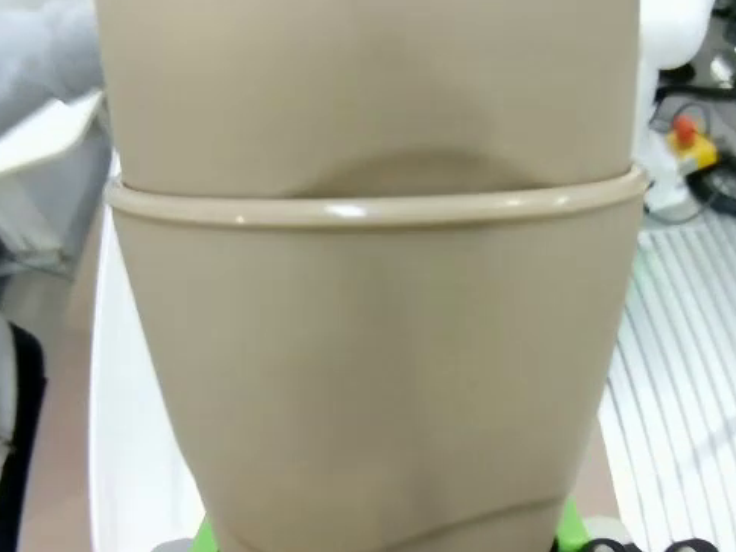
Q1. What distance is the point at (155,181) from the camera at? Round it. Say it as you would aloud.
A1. Six centimetres

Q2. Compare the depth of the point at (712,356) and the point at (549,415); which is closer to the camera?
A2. The point at (549,415)

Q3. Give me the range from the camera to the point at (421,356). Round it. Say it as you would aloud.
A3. Six centimetres

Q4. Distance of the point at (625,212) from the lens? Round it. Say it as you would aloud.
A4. Six centimetres

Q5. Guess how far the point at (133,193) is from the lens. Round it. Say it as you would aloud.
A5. Six centimetres

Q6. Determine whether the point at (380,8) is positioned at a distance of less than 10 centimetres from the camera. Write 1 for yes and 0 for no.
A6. 1

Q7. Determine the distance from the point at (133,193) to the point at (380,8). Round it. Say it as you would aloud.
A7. Four centimetres

